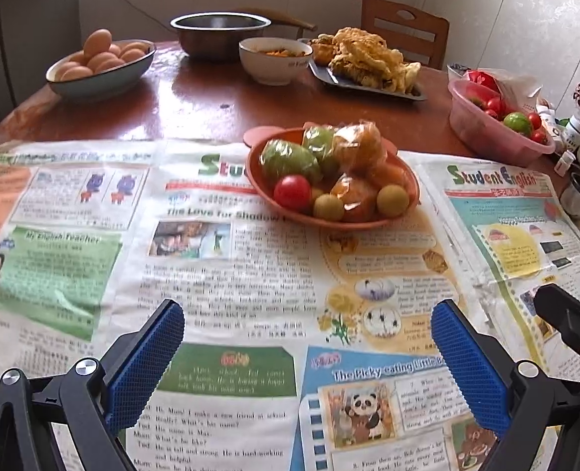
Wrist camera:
Given pixel (400, 30) and pixel (472, 444), return the one farther from the camera. Answer in JSON. -> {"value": "pixel (400, 30)"}
How far back from the lens is pixel (491, 57)? Report lengths in millimeters. Answer in JSON. -> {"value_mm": 801}
what is distance of pixel (87, 140) to the camera
Report lengths in millimeters. Answer in JSON. -> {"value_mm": 284}
camera to pixel (411, 463) distance pls
Report lengths in millimeters. Answer in JSON. -> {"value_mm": 133}
Is pixel (67, 392) further back in the scene than pixel (357, 206)? Answer in JSON. -> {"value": false}
